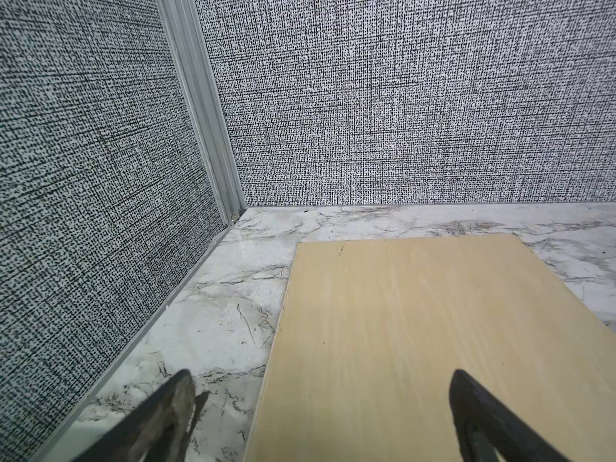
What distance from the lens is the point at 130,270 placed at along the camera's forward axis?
13.54 inches

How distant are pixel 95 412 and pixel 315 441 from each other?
0.608 feet

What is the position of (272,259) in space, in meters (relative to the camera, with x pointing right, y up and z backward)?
(-0.048, -0.038, -0.358)

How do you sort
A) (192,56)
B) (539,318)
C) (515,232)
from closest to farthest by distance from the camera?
(539,318) < (515,232) < (192,56)

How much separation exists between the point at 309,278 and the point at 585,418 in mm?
245

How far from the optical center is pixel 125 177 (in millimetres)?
338

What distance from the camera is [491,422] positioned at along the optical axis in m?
0.068

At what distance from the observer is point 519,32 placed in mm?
350

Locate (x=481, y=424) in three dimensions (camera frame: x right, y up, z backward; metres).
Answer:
(0.050, -0.052, -0.072)

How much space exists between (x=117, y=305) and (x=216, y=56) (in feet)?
1.262

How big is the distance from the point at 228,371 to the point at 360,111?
40.1cm

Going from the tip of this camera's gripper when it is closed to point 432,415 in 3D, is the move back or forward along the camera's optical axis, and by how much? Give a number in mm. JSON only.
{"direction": "forward", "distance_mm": 85}

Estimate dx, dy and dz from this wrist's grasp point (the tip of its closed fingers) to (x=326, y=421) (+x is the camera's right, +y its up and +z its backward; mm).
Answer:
(11, -78, -90)

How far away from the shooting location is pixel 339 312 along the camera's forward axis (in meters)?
0.266

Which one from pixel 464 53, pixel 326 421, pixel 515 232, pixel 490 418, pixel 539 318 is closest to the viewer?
pixel 490 418

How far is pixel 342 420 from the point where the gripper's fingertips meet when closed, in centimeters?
12.0

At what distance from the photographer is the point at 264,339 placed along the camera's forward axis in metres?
0.253

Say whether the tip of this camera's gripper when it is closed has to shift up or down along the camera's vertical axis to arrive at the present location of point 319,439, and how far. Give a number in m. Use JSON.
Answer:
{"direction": "down", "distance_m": 0.084}

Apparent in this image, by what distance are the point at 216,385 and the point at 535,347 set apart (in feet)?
0.894

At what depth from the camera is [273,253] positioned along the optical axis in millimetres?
369

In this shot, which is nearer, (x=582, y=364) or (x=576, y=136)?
(x=582, y=364)

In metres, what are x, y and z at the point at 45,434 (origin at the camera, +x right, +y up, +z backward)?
(-0.254, -0.184, -0.254)

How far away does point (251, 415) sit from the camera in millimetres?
197

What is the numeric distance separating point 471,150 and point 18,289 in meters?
0.591

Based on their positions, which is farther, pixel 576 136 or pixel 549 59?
pixel 576 136

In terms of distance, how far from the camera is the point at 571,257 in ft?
0.956
